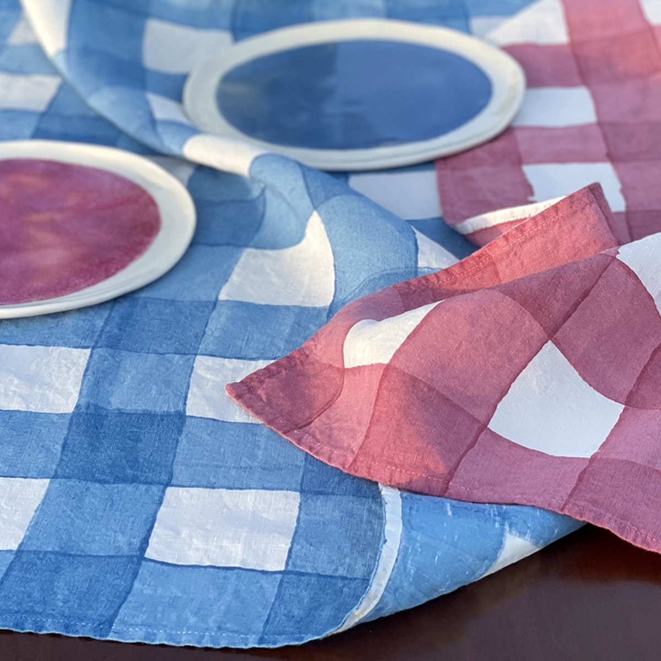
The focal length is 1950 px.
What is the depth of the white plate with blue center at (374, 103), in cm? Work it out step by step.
Opposite edges: (183, 92), (525, 92)
Real size ≈ 25.7 cm
Apparent size = 525 − 183 = 342 px
Depth = focal length × real size ÷ apparent size = 1950 × 25.7 ÷ 342 = 146.5 cm
